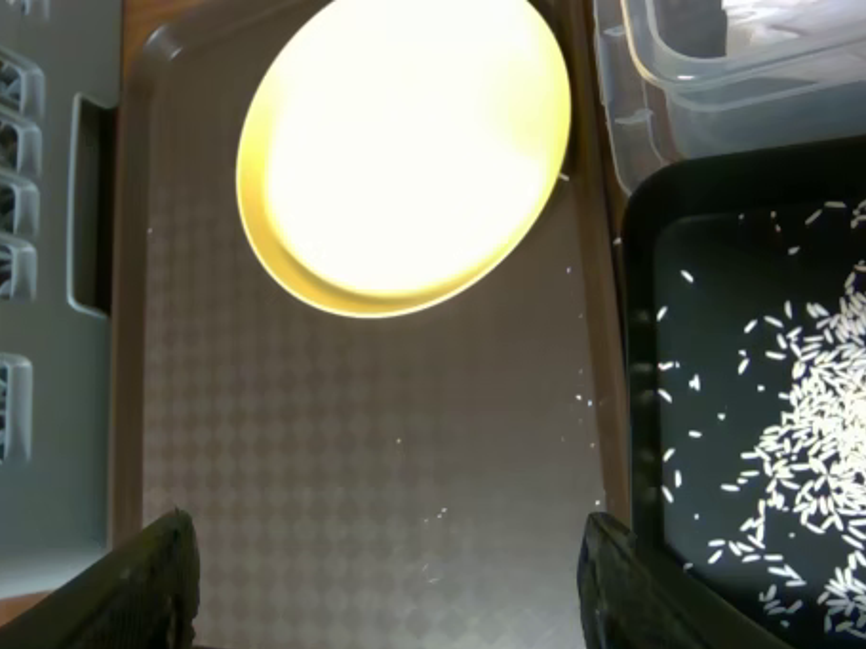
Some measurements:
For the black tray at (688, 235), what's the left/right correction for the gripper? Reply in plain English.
It comes to 131 mm right.
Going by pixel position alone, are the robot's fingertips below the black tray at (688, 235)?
Yes.
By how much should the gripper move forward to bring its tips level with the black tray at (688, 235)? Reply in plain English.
188 mm in the pointing direction.
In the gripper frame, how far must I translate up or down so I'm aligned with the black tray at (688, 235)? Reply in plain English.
Nudge it 2 mm up.
